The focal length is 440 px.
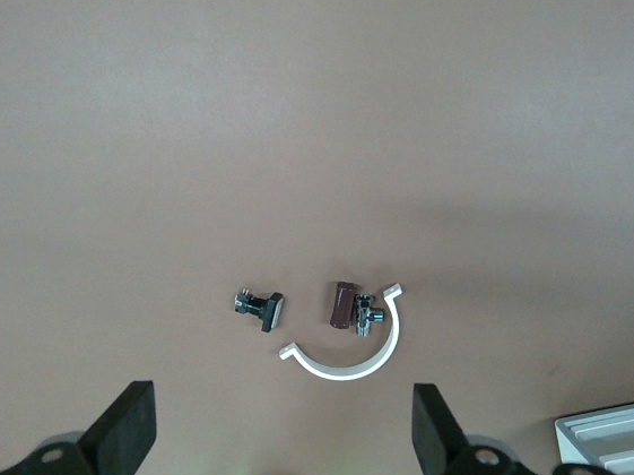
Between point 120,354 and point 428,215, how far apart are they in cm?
50.0

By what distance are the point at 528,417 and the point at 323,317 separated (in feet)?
1.15

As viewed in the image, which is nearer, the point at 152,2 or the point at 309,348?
the point at 152,2

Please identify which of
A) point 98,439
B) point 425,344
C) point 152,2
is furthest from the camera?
point 425,344

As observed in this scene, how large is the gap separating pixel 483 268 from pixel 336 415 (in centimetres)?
31.2

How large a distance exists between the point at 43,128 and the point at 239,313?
370 mm

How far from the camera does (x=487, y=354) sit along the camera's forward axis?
642mm

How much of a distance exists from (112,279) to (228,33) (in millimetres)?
379

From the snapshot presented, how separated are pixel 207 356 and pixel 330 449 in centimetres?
24.3

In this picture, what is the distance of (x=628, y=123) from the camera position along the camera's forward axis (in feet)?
1.87

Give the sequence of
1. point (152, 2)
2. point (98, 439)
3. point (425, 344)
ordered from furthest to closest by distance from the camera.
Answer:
point (425, 344) > point (152, 2) > point (98, 439)

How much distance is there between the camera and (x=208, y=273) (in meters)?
0.63

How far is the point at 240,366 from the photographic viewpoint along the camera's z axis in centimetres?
65.6

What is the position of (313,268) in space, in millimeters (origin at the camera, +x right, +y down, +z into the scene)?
(-5, 44, 621)

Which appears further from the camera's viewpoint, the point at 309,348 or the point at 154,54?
the point at 309,348

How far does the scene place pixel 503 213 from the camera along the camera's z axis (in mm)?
598

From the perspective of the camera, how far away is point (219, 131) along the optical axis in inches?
22.98

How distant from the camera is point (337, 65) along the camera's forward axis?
1.846 ft

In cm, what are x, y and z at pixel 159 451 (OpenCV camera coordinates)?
(-25.2, 34.4, 69.1)

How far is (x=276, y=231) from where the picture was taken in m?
0.61

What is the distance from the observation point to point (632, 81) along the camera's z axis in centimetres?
55.9

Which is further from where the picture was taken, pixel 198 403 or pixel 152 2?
pixel 198 403

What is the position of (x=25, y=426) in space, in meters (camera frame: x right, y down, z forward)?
(-0.467, 0.304, 0.686)
